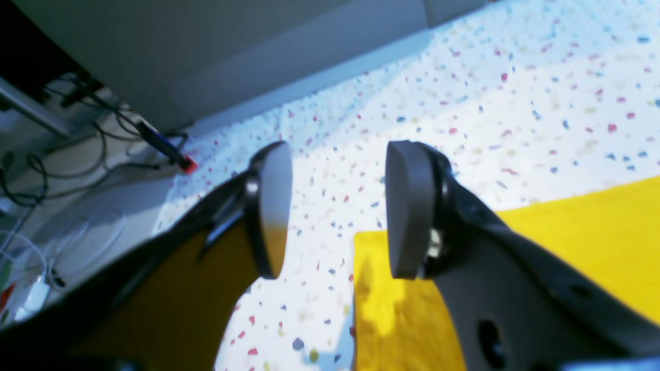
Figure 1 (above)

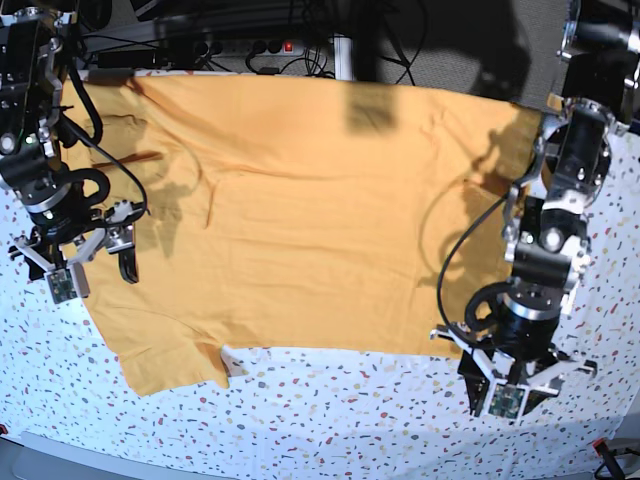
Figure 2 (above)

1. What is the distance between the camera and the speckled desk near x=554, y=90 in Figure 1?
39.0 centimetres.
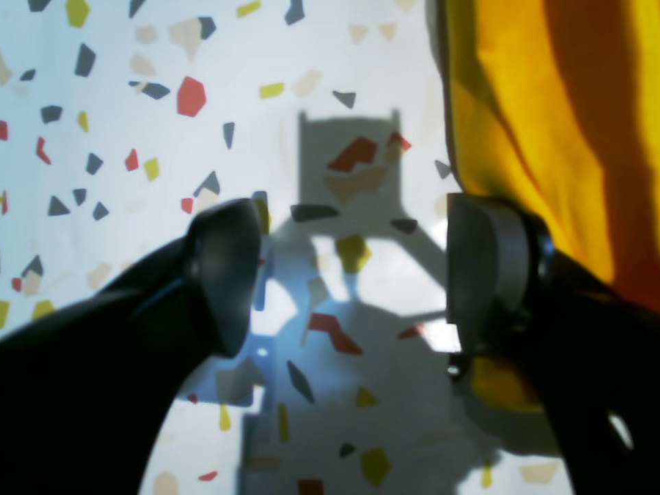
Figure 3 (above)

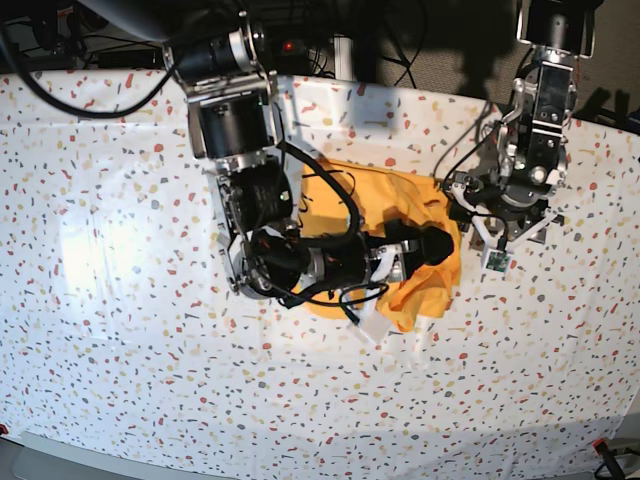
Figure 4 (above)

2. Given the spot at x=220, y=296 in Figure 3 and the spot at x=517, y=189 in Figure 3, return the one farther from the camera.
The spot at x=517, y=189 in Figure 3.
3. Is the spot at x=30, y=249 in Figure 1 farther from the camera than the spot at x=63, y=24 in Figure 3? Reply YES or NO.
YES.
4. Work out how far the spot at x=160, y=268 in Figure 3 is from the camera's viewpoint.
8.0 centimetres.
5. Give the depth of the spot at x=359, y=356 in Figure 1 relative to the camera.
31.3 centimetres.
